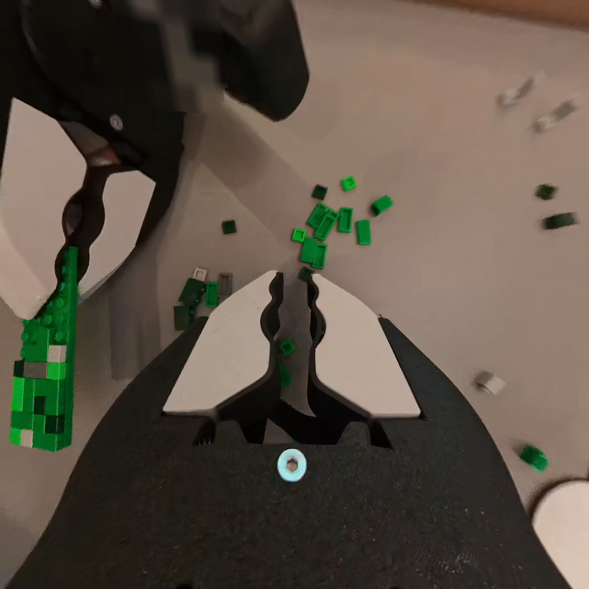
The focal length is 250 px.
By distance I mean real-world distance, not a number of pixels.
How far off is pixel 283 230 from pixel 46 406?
153 millimetres

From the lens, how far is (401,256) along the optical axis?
16.3 cm

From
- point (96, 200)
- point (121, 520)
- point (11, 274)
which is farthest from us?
point (96, 200)

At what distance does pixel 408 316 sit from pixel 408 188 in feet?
0.276

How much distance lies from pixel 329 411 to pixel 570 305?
191 millimetres

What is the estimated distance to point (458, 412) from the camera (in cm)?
6.3

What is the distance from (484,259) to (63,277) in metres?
0.241

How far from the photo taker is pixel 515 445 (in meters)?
0.159

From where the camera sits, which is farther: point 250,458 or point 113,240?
point 113,240

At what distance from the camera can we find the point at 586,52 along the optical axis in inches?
6.31

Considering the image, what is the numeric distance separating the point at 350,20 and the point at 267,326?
21.3 centimetres

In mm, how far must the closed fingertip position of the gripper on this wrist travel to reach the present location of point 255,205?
61

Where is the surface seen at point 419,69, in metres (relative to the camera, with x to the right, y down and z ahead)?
(0.083, -0.149, 0.164)

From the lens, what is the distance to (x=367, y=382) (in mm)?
71

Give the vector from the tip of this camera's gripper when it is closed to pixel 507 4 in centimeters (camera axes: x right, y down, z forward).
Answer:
(13.5, -17.5, 1.4)

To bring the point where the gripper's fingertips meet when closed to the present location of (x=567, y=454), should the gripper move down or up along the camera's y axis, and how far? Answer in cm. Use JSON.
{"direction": "down", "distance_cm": 11.1}

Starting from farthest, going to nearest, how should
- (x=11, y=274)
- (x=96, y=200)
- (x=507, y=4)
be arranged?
1. (x=507, y=4)
2. (x=96, y=200)
3. (x=11, y=274)

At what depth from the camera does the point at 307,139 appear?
16.5 centimetres

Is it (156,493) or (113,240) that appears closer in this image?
(156,493)

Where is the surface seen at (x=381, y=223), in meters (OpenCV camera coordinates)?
(0.057, -0.047, 0.163)

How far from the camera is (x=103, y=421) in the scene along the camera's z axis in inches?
2.38

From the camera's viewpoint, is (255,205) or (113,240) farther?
(255,205)

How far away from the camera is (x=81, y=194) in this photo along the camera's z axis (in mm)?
129

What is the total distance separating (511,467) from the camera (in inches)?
6.24

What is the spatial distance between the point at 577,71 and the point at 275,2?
21.3cm

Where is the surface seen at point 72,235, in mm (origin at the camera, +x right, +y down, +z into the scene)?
(-118, -32, 132)

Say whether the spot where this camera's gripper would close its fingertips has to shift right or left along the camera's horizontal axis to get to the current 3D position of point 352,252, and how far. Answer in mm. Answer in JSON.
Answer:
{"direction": "right", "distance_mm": 38}
